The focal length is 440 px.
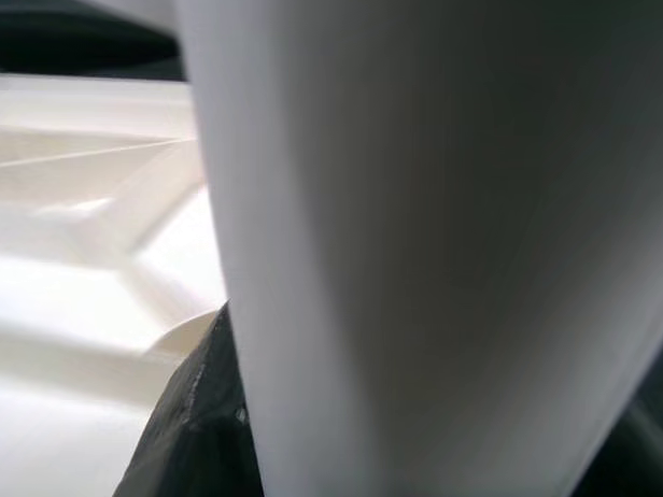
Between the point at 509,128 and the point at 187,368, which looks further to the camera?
the point at 187,368

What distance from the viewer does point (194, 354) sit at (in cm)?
7.0

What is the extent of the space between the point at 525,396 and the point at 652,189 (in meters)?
0.030

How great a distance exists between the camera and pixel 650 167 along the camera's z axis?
0.046m

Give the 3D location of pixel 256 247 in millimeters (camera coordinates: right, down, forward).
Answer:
(-10, 0, 60)

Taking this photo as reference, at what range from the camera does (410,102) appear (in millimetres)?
46

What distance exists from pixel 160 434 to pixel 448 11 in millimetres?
63

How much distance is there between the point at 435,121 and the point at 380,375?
0.109ft

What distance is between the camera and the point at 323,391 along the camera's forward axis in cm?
6.1

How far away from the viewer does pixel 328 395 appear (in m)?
0.061

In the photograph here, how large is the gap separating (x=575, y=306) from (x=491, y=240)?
14 millimetres

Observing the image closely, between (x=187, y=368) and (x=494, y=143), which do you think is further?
(x=187, y=368)

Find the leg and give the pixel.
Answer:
(422, 257)

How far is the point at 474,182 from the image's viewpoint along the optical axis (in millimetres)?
47

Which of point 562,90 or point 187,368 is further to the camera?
point 187,368

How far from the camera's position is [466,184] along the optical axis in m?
0.047

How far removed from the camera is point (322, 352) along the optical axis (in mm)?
59

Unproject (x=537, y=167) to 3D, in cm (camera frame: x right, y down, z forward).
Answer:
(2.2, -0.9, 4.6)
